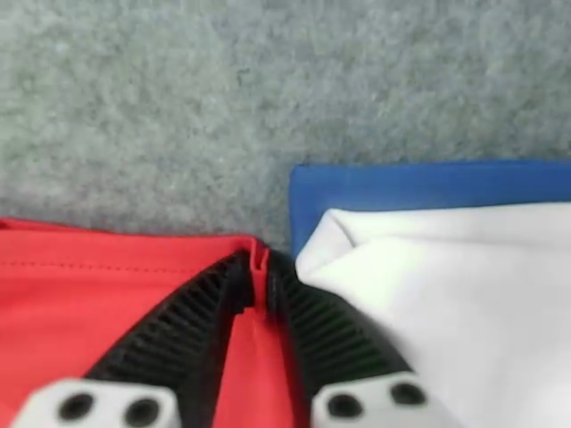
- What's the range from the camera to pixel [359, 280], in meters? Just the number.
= 0.102
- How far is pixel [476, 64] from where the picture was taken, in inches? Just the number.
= 3.9
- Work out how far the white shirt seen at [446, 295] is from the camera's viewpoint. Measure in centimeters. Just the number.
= 10.3
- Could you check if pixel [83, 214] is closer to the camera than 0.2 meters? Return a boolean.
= True
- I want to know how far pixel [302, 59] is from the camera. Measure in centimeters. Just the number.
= 9.8
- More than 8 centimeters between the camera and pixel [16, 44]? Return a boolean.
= True
